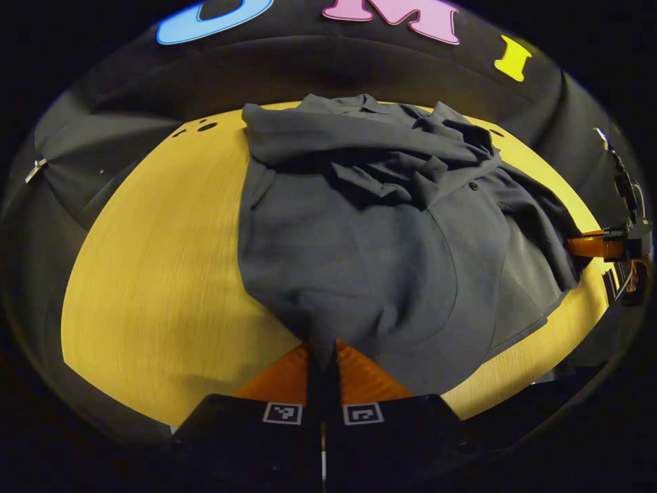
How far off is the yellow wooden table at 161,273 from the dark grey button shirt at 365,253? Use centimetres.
20.2 cm
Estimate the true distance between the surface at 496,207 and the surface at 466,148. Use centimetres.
8.8 cm
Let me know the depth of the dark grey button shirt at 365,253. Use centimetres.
18.2 cm
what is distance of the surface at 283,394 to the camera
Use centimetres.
7.4 cm
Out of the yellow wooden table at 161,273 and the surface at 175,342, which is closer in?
the surface at 175,342
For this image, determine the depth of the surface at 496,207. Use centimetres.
20.2 cm
